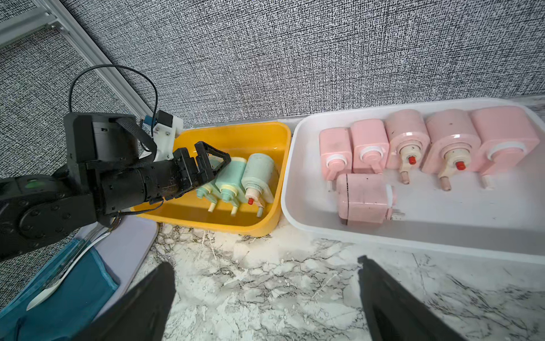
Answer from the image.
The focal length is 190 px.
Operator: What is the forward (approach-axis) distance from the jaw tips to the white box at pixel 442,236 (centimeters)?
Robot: 14.9 centimeters
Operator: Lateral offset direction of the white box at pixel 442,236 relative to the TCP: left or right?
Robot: right
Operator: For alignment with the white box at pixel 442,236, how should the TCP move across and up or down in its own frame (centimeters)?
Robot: right: 26.2 centimeters / down: 12.6 centimeters
